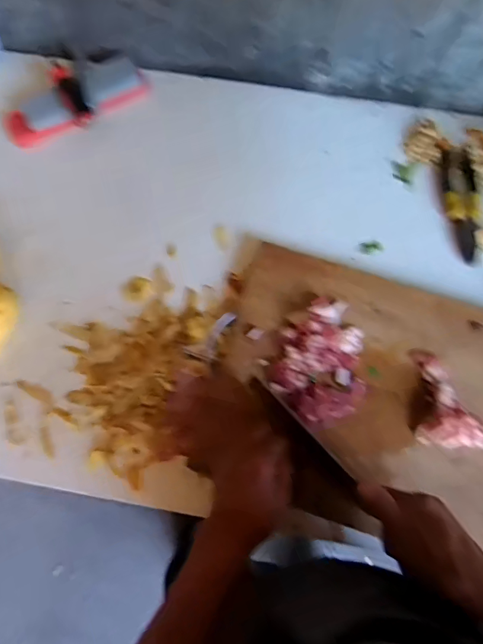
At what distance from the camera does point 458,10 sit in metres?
0.605

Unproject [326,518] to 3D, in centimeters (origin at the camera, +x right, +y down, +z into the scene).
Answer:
(10.2, 23.9, 56.1)

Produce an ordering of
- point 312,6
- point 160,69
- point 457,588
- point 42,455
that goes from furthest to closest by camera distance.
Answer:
1. point 160,69
2. point 312,6
3. point 42,455
4. point 457,588

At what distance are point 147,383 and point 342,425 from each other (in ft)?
0.856

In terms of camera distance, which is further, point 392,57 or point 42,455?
point 392,57

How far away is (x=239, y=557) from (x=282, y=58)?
71.0cm

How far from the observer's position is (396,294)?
636 millimetres

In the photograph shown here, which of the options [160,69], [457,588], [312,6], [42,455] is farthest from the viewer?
[160,69]

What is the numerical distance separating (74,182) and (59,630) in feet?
4.091

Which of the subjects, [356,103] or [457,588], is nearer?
[457,588]

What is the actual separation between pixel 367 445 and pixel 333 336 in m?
0.146

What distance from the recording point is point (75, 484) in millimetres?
571

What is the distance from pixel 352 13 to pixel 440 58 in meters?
0.167

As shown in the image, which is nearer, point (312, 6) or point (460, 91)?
point (312, 6)

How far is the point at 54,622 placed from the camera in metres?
1.248

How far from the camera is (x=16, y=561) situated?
1.285 metres

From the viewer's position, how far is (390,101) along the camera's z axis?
30.14 inches

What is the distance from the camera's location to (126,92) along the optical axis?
0.696 meters

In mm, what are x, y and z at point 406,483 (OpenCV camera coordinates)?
(205, 203, 585)

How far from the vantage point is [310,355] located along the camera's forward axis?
59.3 centimetres

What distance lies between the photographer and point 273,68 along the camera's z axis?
723mm

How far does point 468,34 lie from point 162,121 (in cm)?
46.7

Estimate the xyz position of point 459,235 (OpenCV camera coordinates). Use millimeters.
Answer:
(333, -135, 704)
